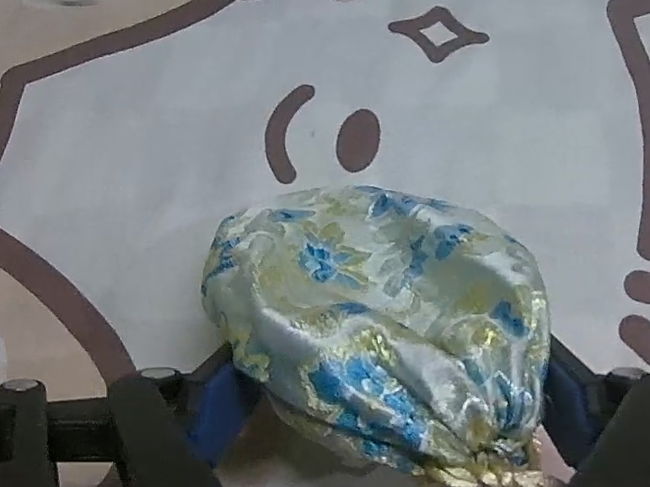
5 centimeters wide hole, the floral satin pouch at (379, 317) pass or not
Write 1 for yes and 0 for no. 0
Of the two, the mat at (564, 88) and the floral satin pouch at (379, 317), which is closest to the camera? the floral satin pouch
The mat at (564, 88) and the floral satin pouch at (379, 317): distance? 14.0 centimeters
